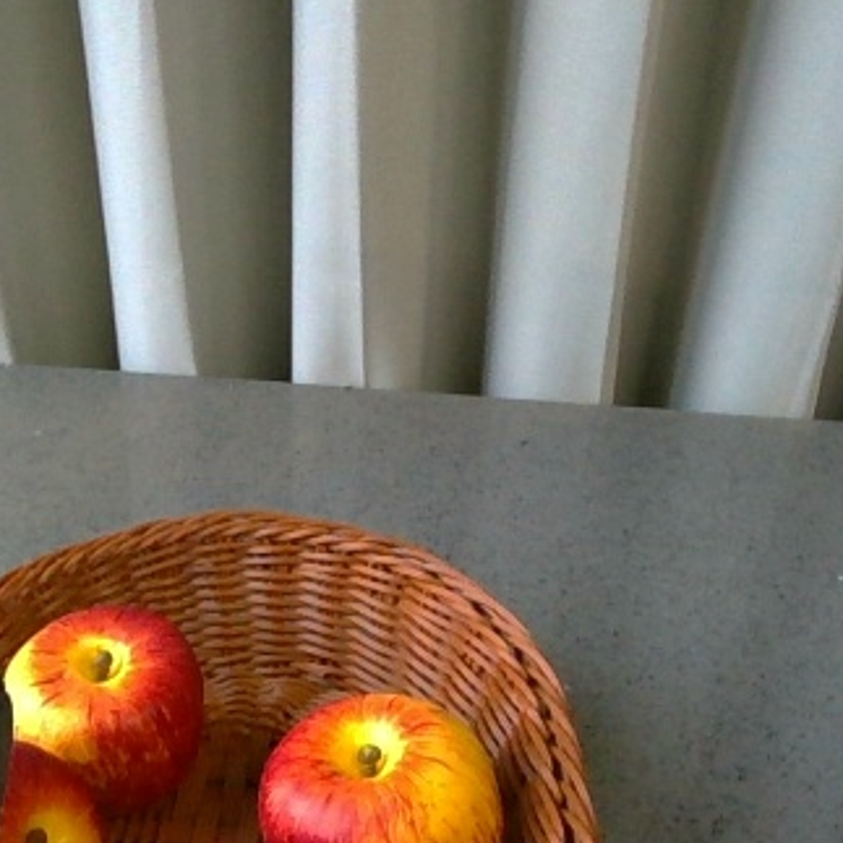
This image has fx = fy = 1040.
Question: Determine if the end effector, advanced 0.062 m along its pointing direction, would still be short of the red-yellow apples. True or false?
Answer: true

